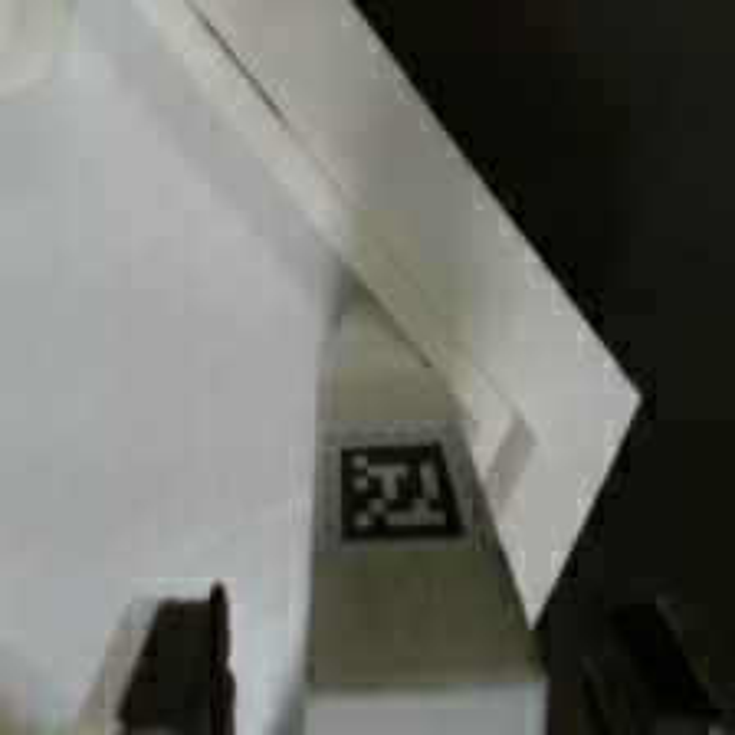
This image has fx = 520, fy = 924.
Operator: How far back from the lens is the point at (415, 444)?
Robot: Approx. 4.1 in
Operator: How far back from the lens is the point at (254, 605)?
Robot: Approx. 6.6 in
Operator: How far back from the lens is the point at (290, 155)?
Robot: Approx. 4.7 in
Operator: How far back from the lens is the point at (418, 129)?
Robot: Approx. 4.7 in
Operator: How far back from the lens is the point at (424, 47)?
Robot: Approx. 5.6 in
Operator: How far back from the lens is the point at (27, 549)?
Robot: Approx. 6.3 in
